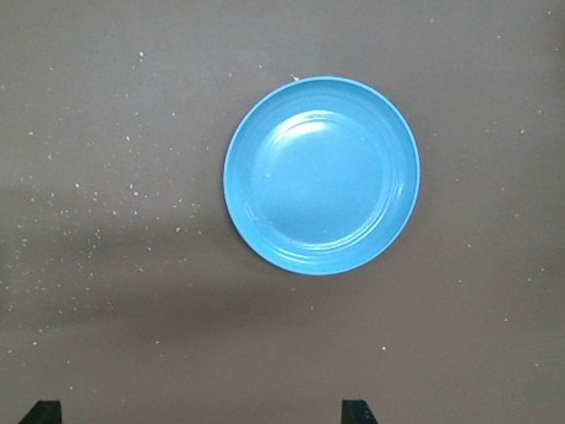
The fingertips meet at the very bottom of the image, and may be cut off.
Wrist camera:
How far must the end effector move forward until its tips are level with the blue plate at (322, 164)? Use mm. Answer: roughly 336mm
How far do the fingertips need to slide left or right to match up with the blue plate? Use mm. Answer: 102mm to the right
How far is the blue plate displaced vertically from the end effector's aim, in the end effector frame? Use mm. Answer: 102mm up
